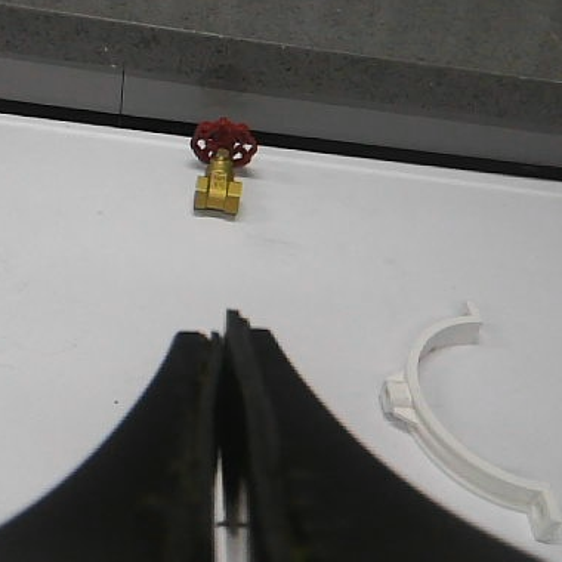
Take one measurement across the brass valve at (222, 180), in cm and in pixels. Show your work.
Real span ≈ 3.4 cm
Opposite edges: (197, 177), (242, 184)
Span in pixels = sqrt((242 - 197)^2 + (184 - 177)^2) = 46 px
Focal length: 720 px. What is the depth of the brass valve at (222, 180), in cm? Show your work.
Distance from the camera = focal length * real span / span in pixels = 720 * 3.4 / 46 = 53.2 cm
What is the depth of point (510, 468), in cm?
39.8
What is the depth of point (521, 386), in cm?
44.6
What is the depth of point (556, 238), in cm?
56.6
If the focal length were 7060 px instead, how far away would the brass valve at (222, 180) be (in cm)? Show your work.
Distance from the camera = focal length * real span / span in pixels = 7060 * 3.4 / 46 = 521.8 cm
